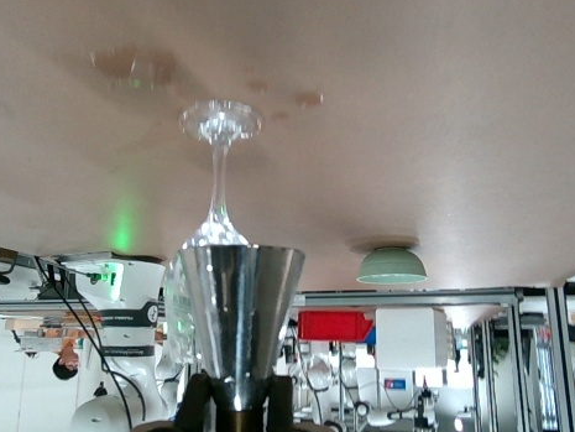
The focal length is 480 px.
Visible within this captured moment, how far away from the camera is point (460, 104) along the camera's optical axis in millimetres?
379

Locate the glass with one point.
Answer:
[220,172]

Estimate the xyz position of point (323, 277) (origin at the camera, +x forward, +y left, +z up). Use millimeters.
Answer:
(1324, -98, -172)

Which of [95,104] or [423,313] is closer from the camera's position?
[95,104]

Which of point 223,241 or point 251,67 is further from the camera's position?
point 223,241

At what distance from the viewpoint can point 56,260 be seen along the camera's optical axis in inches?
41.26

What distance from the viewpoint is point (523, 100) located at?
1.231 feet

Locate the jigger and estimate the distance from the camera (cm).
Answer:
[239,302], 13.9 cm

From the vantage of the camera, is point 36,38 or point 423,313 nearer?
point 36,38

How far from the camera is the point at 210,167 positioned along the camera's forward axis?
0.509m

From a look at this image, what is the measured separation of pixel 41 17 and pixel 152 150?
0.642ft

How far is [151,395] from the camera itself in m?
0.983

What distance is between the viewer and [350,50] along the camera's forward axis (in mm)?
312

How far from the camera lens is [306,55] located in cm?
31.5

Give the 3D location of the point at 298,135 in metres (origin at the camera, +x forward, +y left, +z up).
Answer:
(0.435, -0.010, 0.072)

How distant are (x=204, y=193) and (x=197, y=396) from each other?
46.9 cm

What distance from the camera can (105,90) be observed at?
1.166ft

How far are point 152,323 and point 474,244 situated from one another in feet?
2.205

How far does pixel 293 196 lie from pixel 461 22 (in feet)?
1.133
